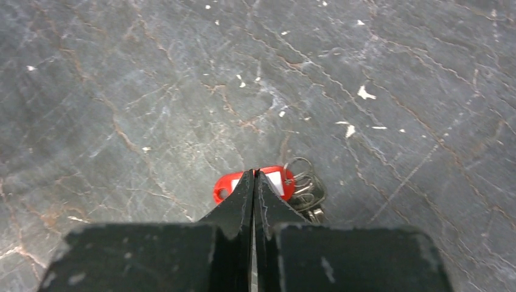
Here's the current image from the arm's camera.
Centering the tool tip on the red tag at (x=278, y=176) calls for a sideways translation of 1.4 cm to the right.
